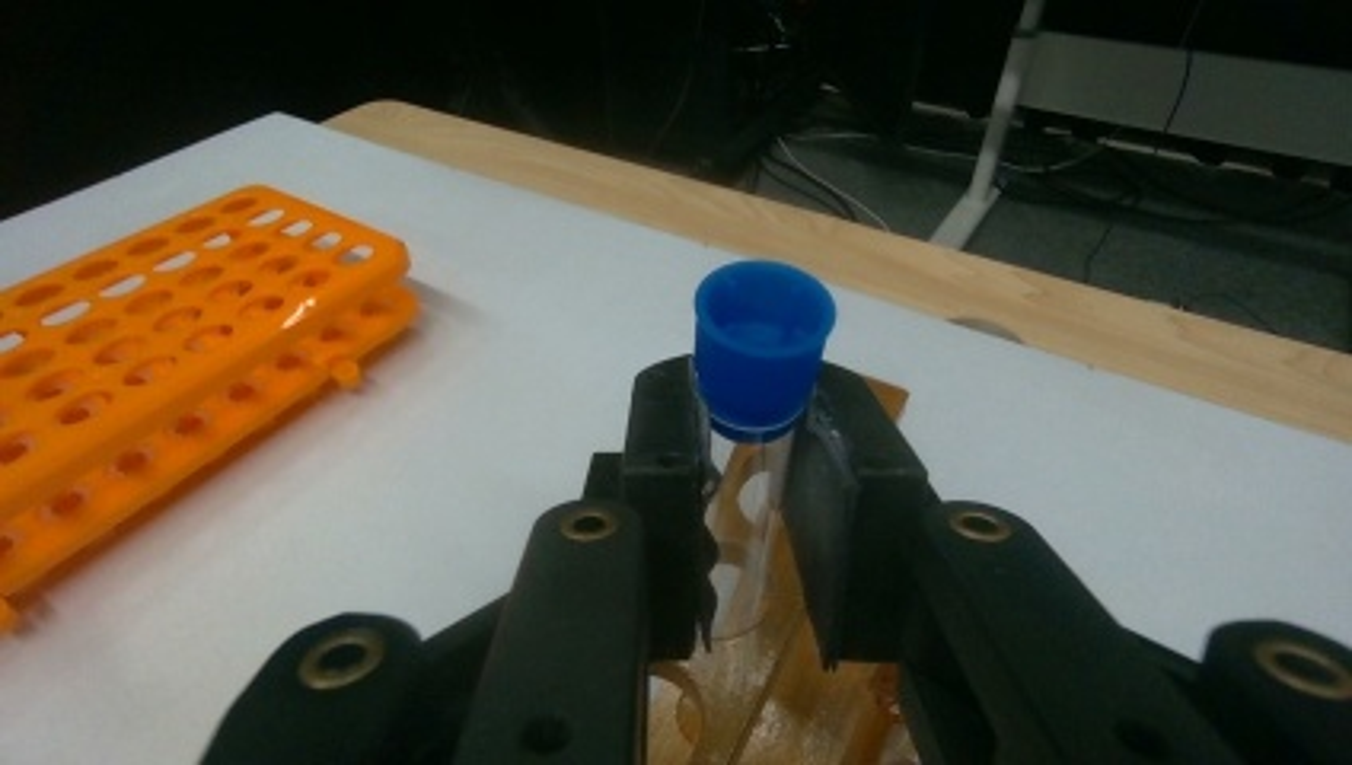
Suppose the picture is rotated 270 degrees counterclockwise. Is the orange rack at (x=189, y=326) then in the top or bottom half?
top
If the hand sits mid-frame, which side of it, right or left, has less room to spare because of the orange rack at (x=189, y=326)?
left
